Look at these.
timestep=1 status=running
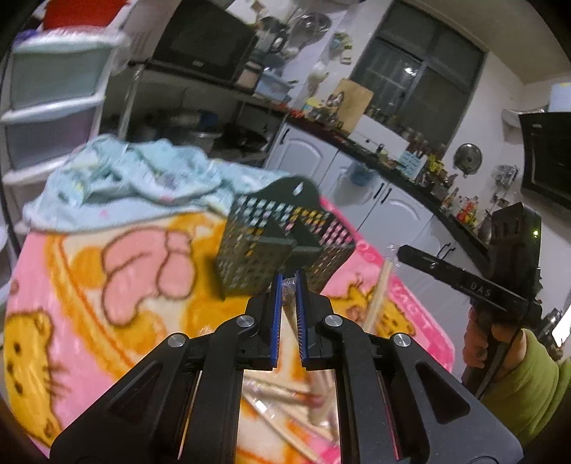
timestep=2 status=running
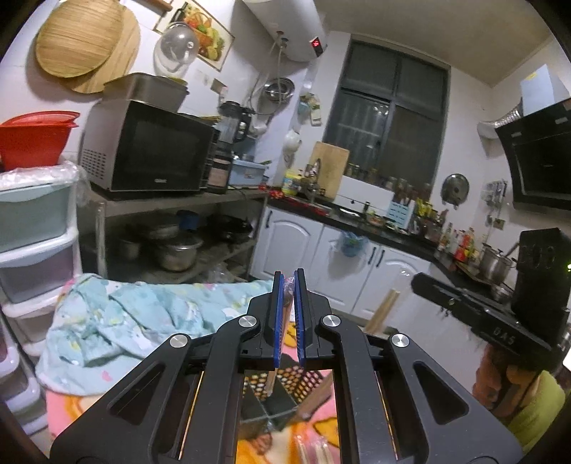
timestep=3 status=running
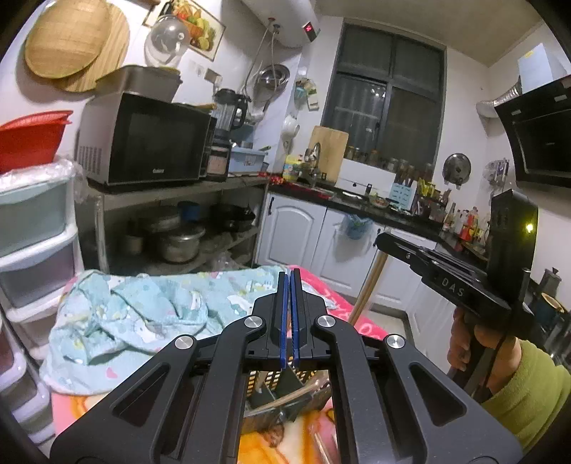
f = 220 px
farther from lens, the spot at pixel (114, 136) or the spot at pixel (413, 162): spot at pixel (413, 162)
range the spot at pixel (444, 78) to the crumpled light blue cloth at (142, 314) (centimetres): 270.6
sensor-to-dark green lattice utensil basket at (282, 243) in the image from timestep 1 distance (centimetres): 24.6
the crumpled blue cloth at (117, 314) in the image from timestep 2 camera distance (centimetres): 34.5
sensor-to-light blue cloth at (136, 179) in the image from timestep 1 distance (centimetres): 32.4
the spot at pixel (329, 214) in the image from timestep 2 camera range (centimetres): 151.5
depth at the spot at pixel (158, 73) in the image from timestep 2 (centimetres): 70.3
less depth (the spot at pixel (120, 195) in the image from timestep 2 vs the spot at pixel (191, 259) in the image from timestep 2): spot at pixel (120, 195) in the image from timestep 2
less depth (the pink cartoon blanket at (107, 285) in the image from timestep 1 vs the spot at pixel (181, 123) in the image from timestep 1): pink cartoon blanket at (107, 285) in the image from timestep 1
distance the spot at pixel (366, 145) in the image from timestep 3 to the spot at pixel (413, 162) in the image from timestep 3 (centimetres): 47.7
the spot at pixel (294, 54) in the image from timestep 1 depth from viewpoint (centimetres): 120.7
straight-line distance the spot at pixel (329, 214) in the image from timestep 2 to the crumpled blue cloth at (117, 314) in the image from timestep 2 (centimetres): 137.8
